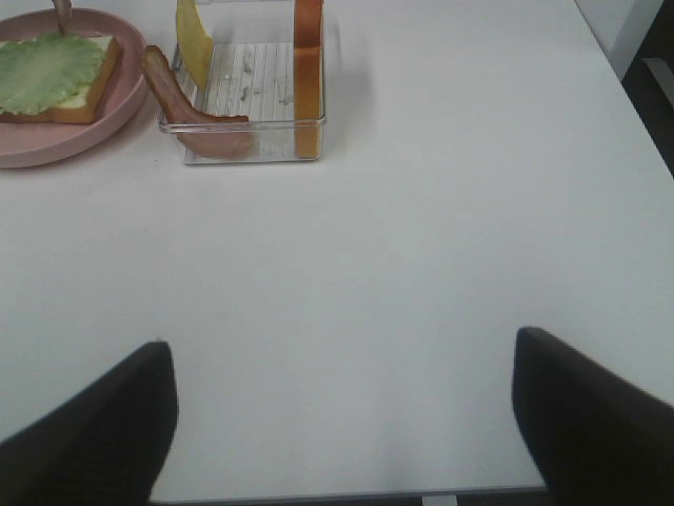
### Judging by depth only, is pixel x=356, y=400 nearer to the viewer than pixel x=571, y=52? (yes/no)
Yes

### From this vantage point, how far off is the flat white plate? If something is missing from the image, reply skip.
skip

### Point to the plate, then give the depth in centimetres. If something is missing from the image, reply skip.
x=63, y=148, 44.1 centimetres

